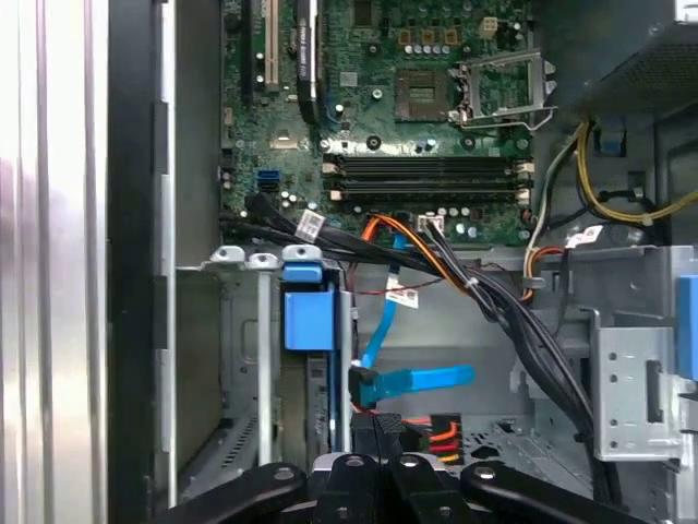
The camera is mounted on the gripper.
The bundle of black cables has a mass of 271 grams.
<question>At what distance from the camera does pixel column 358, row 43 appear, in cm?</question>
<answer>34.8 centimeters</answer>
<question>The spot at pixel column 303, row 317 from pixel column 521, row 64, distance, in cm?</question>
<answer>28.3 centimeters</answer>
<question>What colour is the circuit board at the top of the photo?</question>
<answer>The circuit board is green.</answer>
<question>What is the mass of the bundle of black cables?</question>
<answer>271 grams</answer>
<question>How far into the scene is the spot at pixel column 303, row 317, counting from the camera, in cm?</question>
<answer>20.0 centimeters</answer>
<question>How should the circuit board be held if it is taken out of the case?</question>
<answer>By its edges, avoiding the components.</answer>
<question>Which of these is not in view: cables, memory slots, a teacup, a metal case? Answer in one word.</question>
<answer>Teacup</answer>
